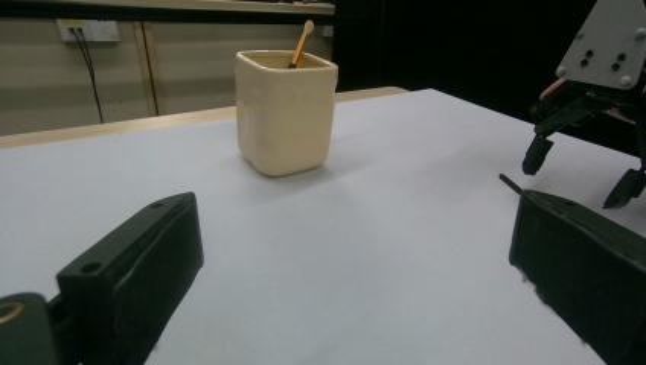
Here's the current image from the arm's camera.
the cream square cup at (284, 95) width estimate (mm)	96
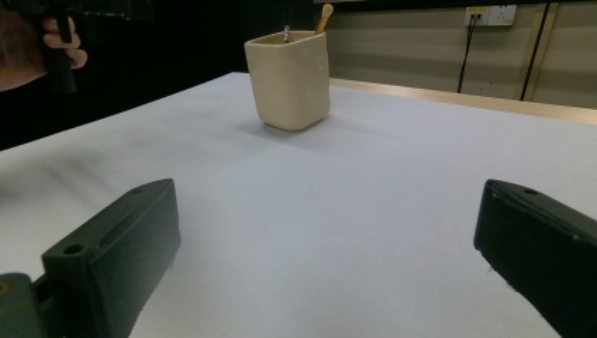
the cup at (289, 66) width estimate (mm)	96
